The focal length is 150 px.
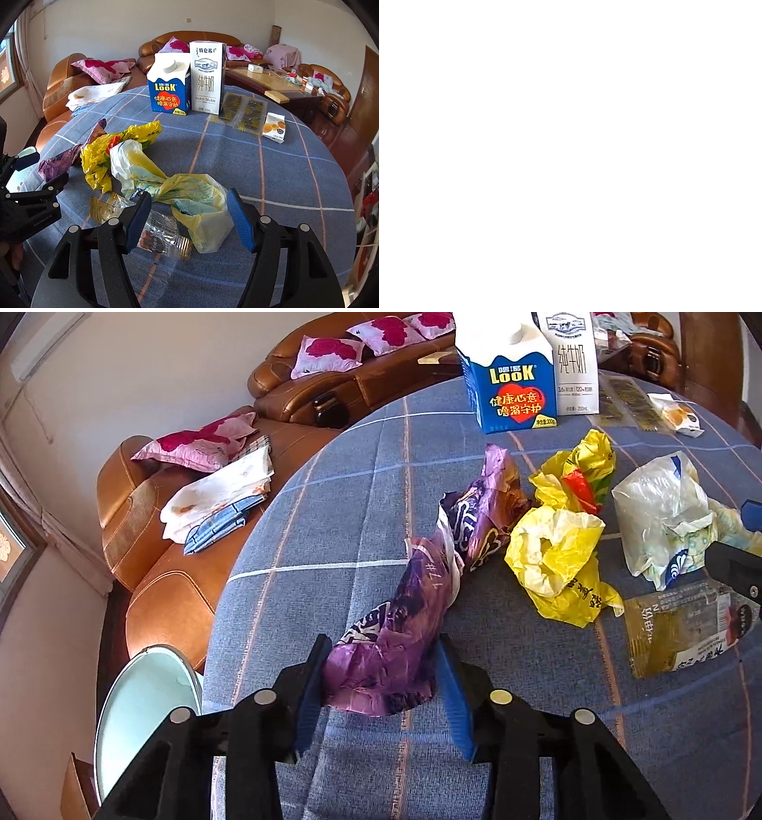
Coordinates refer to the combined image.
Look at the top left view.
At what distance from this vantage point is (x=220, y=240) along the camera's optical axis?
4.22 inches

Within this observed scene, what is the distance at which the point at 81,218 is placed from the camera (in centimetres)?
12.4

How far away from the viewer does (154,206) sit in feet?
0.462

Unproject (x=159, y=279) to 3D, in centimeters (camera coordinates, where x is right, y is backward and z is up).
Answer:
(-2.4, -9.0, -10.6)

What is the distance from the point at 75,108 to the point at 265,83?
1.398m

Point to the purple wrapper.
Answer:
[59, 163]

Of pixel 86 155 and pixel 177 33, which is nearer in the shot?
pixel 86 155

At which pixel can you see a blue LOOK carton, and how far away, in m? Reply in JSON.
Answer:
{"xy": [169, 92], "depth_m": 0.237}

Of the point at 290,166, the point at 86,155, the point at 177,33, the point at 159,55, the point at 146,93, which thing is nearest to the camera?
the point at 86,155

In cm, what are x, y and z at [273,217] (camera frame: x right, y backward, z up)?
(9.1, -12.5, -6.5)

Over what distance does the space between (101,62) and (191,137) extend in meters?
1.563

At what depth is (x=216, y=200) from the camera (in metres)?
0.126

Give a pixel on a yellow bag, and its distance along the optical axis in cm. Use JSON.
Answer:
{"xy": [99, 154], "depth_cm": 14.6}

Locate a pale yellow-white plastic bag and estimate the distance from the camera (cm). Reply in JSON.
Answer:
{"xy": [201, 197], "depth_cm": 13.0}

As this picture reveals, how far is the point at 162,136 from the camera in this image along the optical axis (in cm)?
21.8

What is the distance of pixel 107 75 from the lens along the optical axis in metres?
1.099

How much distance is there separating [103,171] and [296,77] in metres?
1.987

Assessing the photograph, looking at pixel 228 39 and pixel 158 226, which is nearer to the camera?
pixel 158 226

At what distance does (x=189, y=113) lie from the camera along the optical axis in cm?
26.2

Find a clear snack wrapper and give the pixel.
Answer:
[163, 234]

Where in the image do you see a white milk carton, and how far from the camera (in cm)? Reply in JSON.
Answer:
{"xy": [207, 78], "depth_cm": 21.6}

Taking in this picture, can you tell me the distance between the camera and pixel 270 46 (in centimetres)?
264.3

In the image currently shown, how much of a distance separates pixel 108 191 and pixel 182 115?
17.5cm
